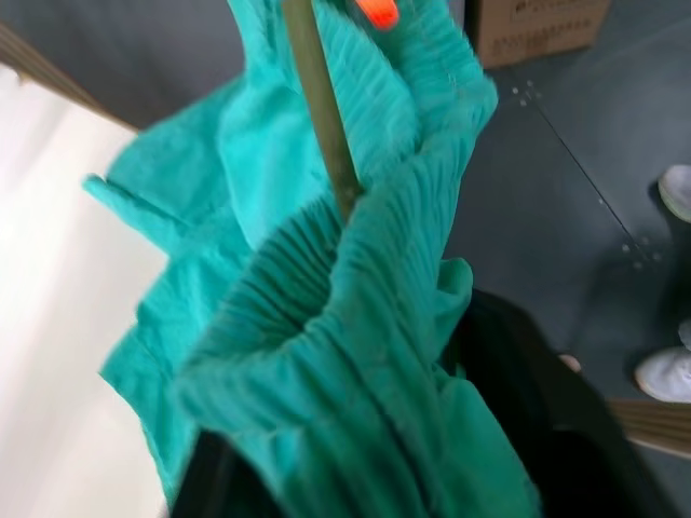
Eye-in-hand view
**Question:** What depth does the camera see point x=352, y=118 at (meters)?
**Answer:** 0.088

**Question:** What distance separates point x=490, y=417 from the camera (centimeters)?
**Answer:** 6.5

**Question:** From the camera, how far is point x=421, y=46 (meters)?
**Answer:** 0.103

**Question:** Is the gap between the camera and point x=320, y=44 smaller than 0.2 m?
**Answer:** Yes.

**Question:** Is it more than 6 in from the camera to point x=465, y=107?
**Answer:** No.

